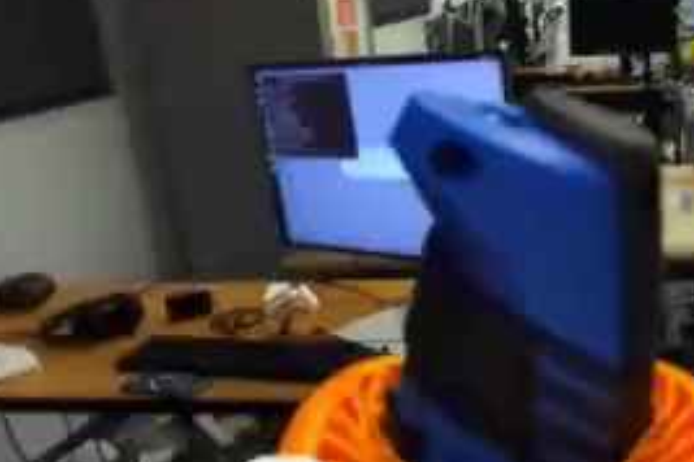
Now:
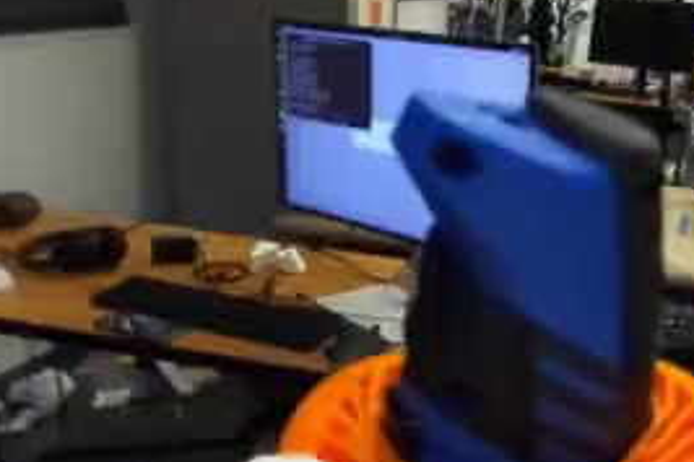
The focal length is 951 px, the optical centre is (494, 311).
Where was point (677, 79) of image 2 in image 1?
[659, 59]
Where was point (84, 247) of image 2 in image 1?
[102, 316]
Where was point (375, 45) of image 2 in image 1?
[349, 75]
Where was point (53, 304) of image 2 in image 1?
[79, 376]
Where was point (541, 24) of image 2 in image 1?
[516, 28]
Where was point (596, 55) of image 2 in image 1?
[578, 49]
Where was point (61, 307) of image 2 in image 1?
[87, 378]
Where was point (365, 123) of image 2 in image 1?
[352, 153]
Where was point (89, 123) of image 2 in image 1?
[91, 195]
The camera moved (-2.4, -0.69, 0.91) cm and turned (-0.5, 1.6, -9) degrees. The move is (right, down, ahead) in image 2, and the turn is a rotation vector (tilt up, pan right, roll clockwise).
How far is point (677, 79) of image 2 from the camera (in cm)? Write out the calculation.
Match in image 1: (659, 59)
Lens distortion: small
Corrected for the turn = (659, 59) rotated by (0.5, -1.6, 9) degrees = (670, 78)
Shift in x = 670 - 677 = -7 px, too small to triangulate
Depth ≈ 556.5 cm
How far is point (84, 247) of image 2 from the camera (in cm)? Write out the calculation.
Match in image 1: (102, 316)
Lens distortion: small
Corrected for the turn = (102, 316) rotated by (0.5, -1.6, 9) degrees = (75, 244)
Shift in x = 75 - 84 = -9 px, too small to triangulate
Depth ≈ 187.9 cm
